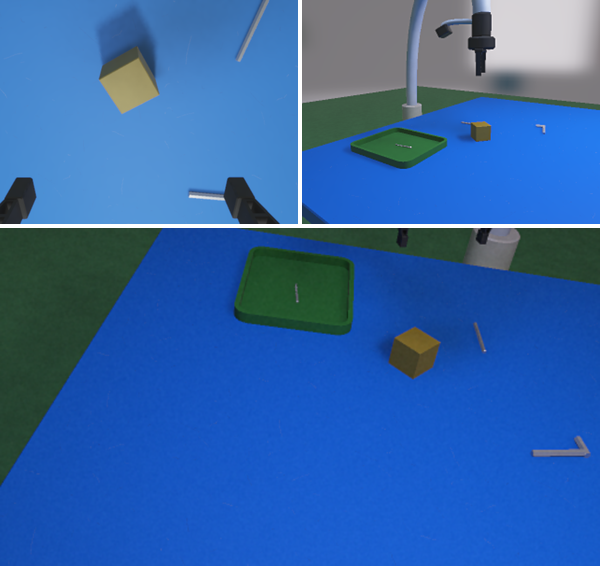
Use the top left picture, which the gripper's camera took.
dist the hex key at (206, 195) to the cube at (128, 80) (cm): 23.2
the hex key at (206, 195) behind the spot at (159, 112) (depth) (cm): 6.4
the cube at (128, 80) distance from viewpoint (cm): 26.1
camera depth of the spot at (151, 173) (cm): 37.9
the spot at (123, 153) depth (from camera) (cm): 35.9
